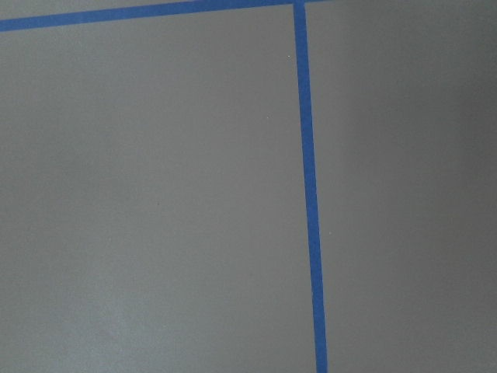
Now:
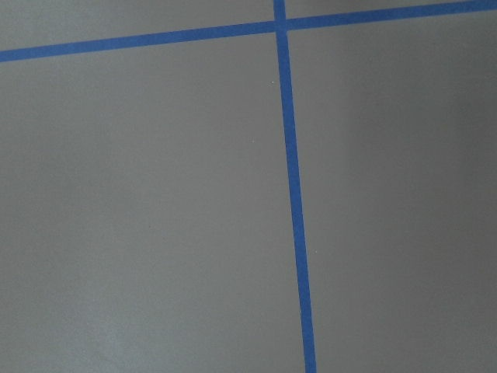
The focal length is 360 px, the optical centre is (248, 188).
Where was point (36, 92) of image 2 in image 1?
[43, 63]
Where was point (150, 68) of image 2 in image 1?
[161, 40]
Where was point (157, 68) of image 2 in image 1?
[168, 40]
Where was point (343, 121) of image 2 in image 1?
[361, 99]
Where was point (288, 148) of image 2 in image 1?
[303, 126]
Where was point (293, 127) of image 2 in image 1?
[309, 103]
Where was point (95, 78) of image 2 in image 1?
[104, 49]
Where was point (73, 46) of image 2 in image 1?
[81, 15]
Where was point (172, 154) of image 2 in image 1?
[182, 129]
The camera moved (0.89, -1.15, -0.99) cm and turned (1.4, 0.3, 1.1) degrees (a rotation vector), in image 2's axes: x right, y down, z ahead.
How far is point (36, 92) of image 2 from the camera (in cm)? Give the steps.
In image 1: (43, 63)
Lens distortion: small
Corrected for the turn = (43, 63) rotated by (-1.4, -0.3, -1.1) degrees = (40, 76)
Disparity in y = 76 - 92 = -16 px
Pixels from centre = 76 - 188 = -112 px
Depth = (focal length * move down - pixels from centre * move ahead) / disparity = (360 * (-1.15) - (-112) * (-0.99)) / (-16) = (-414 - 110.88) / (-16) = -524.88 / (-16) = 32.8 cm
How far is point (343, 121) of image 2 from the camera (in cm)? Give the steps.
In image 1: (361, 99)
Lens distortion: small
Corrected for the turn = (361, 99) rotated by (-1.4, -0.3, -1.1) degrees = (357, 106)
Disparity in y = 106 - 121 = -15 px
Pixels from centre = 106 - 188 = -82 px
Depth = (focal length * move down - pixels from centre * move ahead) / disparity = (360 * (-1.15) - (-82) * (-0.99)) / (-15) = (-414 - 81.18) / (-15) = -495.18 / (-15) = 33.0 cm
